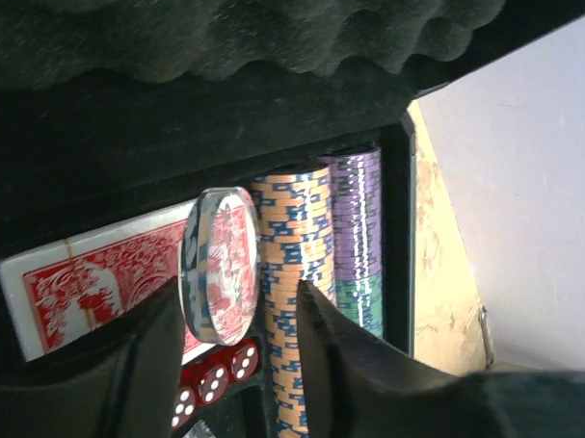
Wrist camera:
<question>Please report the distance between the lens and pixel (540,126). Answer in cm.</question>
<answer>31.5 centimeters</answer>
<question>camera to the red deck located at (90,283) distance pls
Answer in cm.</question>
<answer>13.0 centimeters</answer>
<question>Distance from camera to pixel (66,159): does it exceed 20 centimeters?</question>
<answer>no</answer>
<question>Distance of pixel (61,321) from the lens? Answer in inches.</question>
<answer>4.9 inches</answer>
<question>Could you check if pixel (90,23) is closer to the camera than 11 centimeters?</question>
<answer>yes</answer>
